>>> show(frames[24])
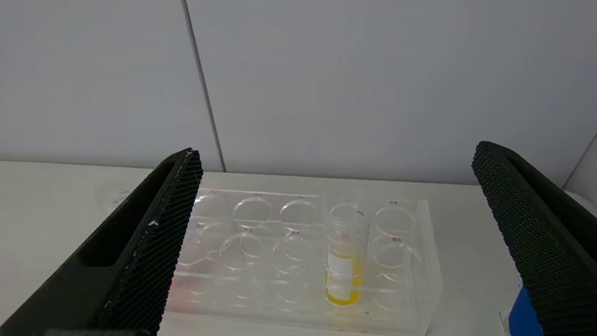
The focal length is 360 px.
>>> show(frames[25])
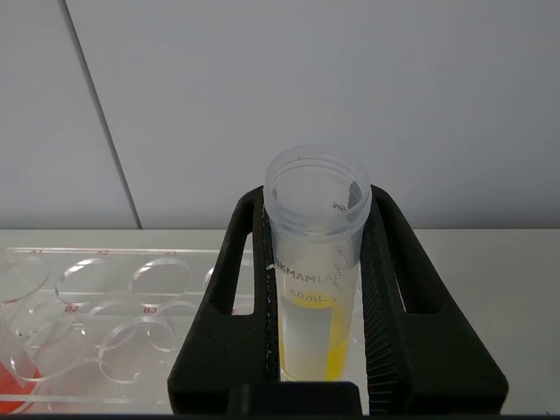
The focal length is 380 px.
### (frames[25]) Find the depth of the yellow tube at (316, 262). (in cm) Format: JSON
{"result_cm": 15.2}

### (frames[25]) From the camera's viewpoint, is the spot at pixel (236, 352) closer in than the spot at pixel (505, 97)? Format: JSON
{"result": true}

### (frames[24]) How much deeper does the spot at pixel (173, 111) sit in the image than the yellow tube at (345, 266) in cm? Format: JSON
{"result_cm": 15.2}

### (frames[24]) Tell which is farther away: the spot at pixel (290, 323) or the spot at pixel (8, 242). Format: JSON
{"result": "spot at pixel (8, 242)"}

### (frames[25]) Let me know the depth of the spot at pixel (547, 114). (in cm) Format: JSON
{"result_cm": 27.1}

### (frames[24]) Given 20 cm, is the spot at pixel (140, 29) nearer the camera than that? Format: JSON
{"result": false}

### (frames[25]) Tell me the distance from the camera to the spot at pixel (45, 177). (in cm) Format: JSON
{"result_cm": 30.8}

